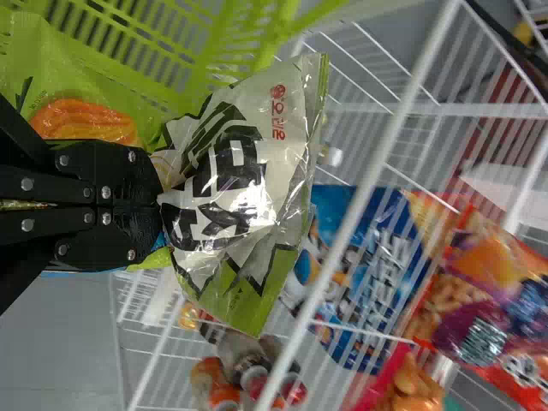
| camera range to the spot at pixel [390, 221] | 40.1 centimetres |
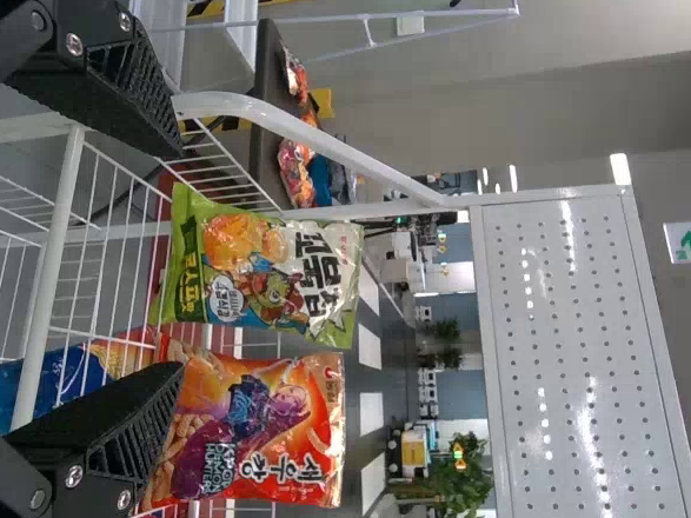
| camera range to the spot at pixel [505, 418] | 49.2 centimetres |
